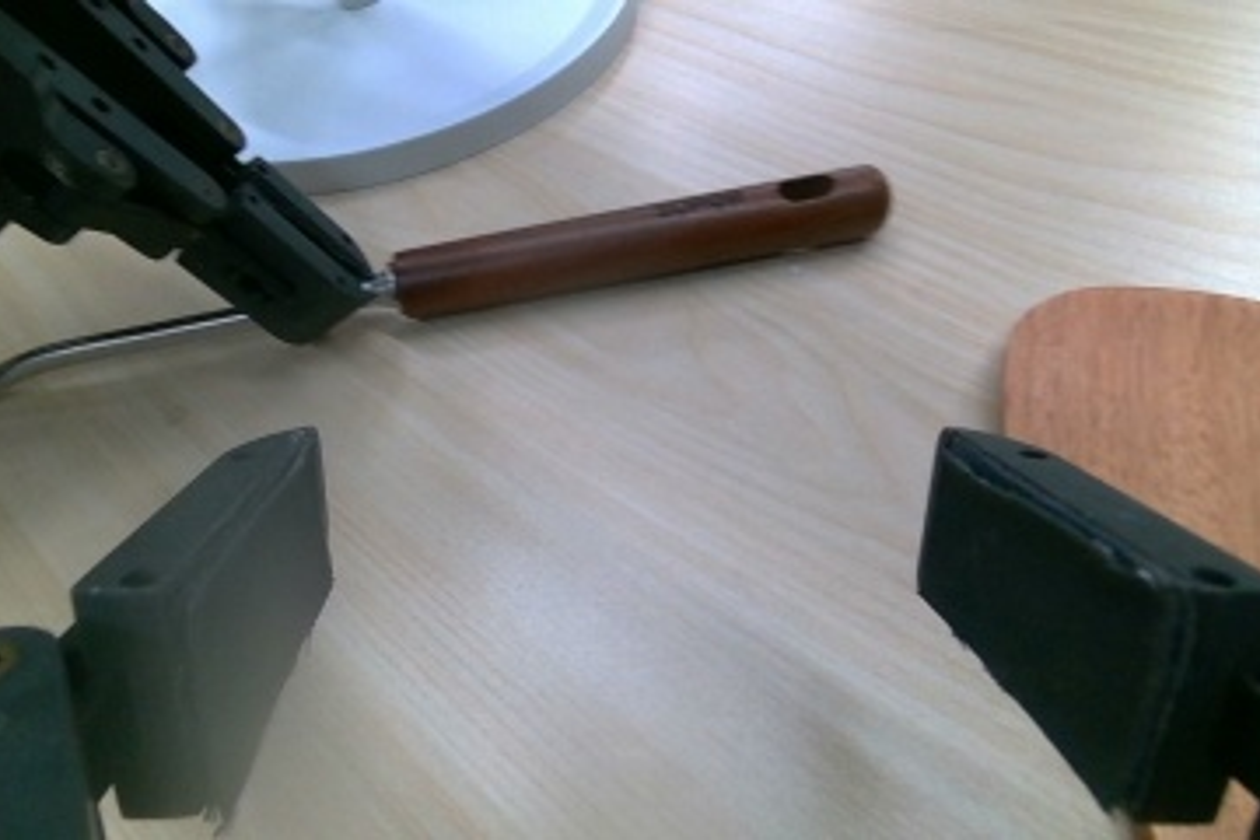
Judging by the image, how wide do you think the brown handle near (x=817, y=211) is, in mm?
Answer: roughly 17 millimetres
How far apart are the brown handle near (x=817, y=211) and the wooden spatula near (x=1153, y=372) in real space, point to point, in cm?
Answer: Roughly 7.8 centimetres in a straight line.
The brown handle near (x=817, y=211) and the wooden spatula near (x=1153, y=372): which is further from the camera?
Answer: I think the brown handle.
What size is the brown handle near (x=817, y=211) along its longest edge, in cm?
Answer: Approximately 12.1 centimetres.
